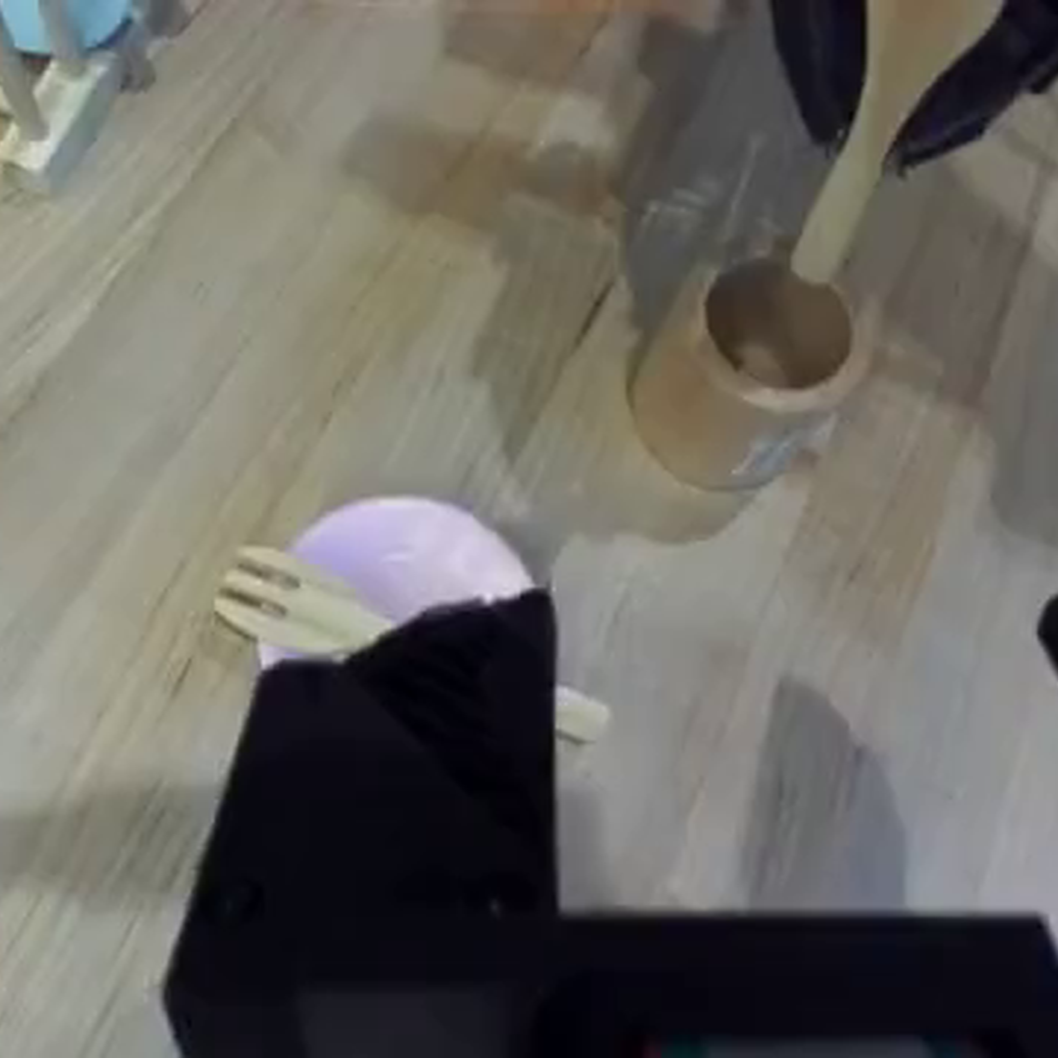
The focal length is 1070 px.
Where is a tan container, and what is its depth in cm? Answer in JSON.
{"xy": [739, 407], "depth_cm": 30.1}
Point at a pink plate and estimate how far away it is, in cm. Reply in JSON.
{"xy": [401, 545], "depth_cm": 31.6}
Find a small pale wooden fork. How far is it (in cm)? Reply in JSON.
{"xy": [289, 603], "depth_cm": 29.1}
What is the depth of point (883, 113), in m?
0.23
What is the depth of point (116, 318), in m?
0.33
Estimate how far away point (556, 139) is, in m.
0.38
